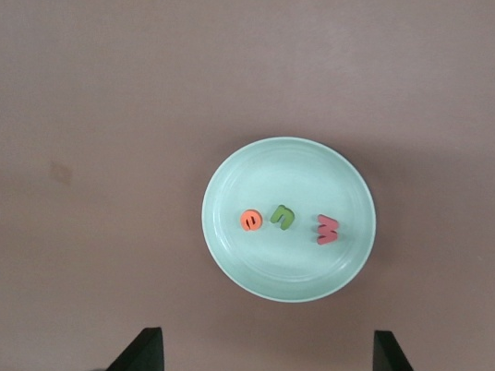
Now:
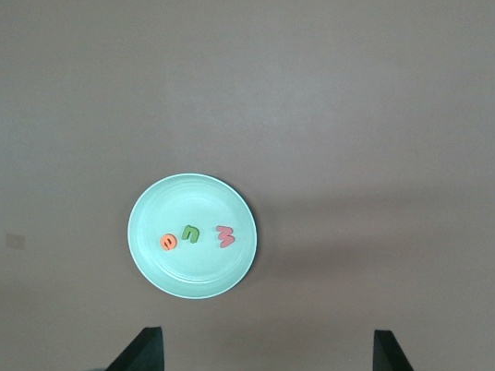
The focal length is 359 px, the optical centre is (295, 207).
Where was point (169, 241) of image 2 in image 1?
[253, 219]
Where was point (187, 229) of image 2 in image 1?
[279, 210]
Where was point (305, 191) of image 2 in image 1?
[451, 196]
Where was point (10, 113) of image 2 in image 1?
[77, 1]
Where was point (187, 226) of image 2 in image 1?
[281, 206]
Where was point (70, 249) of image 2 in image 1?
[125, 199]
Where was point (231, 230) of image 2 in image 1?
[337, 224]
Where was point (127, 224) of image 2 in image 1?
[206, 187]
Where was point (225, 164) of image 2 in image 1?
[353, 135]
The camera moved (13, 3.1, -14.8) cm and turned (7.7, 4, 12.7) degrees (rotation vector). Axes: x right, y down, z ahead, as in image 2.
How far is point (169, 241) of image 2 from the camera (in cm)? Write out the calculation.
Same point in image 1: (253, 219)
Lens distortion: small
Without the rotation = (253, 219) rotated by (-7.7, -4, -12.7) degrees = (236, 280)
Disparity in x = 236 − 169 = 67 px
Pixels from centre = 236 − 295 = -59 px
Depth = (focal length × move right − pixels from centre × move ahead) / disparity = (359 × 13 − (-59) × (-14.8)) / 67 = (4667 − 873.2) / 67 = 3793.8 / 67 = 56.6 cm
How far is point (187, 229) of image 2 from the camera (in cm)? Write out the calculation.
Same point in image 1: (279, 210)
Lens distortion: small
Without the rotation = (279, 210) rotated by (-7.7, -4, -12.7) degrees = (260, 265)
Disparity in x = 260 − 187 = 73 px
Pixels from centre = 260 − 295 = -35 px
Depth = (focal length × move right − pixels from centre × move ahead) / disparity = (359 × 13 − (-35) × (-14.8)) / 73 = (4667 − 518) / 73 = 4149 / 73 = 56.8 cm
